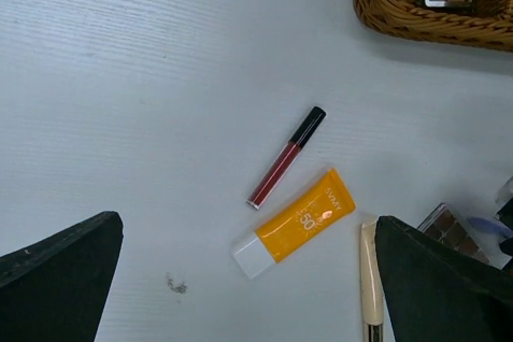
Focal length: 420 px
Relative to the gripper in the camera image, which side does the beige tube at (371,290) occupy, right or left?
Options: right | left

right

If the photo were rotated 360 degrees, which side would the beige tube end up on, left or right?
Options: left | right

right

